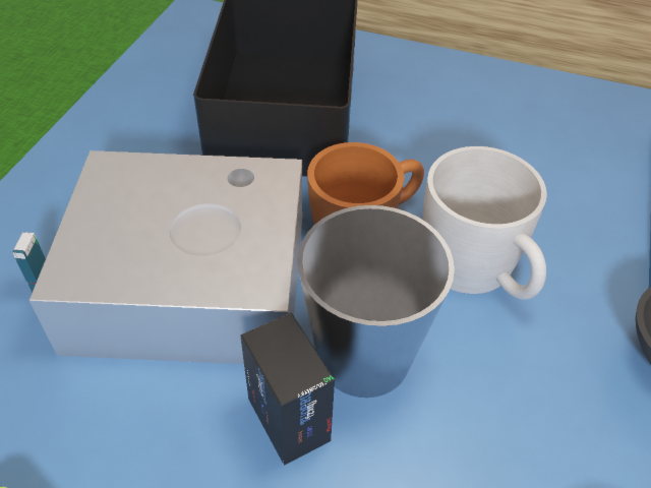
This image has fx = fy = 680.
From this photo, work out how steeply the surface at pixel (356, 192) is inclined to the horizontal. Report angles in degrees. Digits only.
80
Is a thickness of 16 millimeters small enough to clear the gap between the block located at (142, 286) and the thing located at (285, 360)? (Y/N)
N
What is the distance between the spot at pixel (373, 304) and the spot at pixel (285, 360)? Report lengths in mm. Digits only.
116
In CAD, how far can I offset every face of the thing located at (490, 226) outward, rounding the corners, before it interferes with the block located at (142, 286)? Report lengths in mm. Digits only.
91
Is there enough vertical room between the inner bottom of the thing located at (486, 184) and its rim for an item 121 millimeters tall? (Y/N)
N
